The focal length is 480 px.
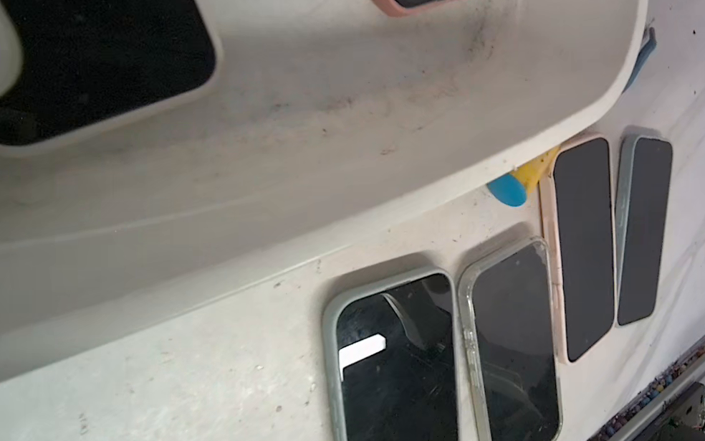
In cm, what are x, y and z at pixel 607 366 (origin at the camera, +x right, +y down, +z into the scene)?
(22.0, 11.9, 38.0)

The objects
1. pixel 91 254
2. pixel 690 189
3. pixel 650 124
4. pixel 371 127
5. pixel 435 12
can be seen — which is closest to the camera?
pixel 91 254

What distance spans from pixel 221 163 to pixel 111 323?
0.091 metres

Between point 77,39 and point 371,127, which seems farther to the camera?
point 371,127

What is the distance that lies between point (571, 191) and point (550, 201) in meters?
0.023

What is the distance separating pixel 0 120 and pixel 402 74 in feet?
0.492

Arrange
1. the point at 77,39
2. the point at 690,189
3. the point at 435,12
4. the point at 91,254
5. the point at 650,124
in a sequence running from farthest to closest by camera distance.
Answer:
the point at 690,189 → the point at 650,124 → the point at 435,12 → the point at 77,39 → the point at 91,254

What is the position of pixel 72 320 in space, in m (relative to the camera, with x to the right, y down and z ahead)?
(-0.054, 0.019, 0.111)

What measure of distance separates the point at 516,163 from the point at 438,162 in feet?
0.101

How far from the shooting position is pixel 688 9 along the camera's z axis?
0.392m

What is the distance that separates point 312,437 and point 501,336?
0.404 ft

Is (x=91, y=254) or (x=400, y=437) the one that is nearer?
(x=91, y=254)

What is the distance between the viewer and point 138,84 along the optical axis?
0.174m

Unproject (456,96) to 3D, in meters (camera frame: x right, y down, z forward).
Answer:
(0.054, -0.059, 0.243)

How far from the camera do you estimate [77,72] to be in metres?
0.166

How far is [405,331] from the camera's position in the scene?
246 mm

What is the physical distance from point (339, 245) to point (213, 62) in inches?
3.32

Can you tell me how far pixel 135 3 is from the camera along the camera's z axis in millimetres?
171

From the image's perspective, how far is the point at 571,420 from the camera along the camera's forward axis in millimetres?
355

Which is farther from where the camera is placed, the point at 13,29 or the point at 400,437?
the point at 400,437

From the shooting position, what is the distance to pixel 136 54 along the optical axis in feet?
0.566

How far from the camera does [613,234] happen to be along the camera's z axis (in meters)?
0.343

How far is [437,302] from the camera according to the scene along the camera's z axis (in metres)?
0.255
